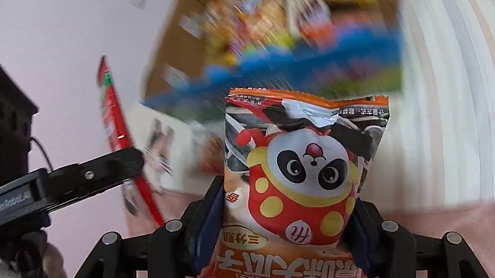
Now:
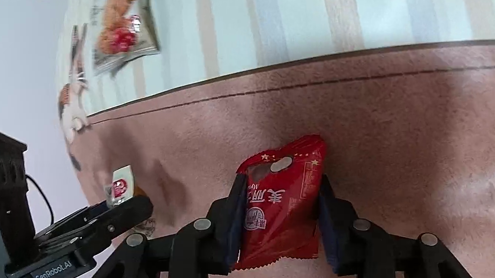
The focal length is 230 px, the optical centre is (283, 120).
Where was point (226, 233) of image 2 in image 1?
on the gripper
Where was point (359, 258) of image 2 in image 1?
on the gripper
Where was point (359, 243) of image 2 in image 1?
on the gripper
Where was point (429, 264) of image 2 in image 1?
on the gripper
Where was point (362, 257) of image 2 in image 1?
on the gripper
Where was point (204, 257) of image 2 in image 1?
on the gripper
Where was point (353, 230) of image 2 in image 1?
on the gripper
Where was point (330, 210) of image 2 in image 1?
on the gripper
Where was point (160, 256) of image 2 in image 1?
on the gripper
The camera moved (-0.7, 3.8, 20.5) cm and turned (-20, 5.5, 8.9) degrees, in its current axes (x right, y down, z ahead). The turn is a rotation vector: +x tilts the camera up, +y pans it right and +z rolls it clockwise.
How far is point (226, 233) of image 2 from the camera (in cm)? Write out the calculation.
In image 1: it moves with the camera, so can't triangulate
Estimated depth ≈ 7.0 cm
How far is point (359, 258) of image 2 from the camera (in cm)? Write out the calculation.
In image 1: it moves with the camera, so can't triangulate
Estimated depth ≈ 6.1 cm
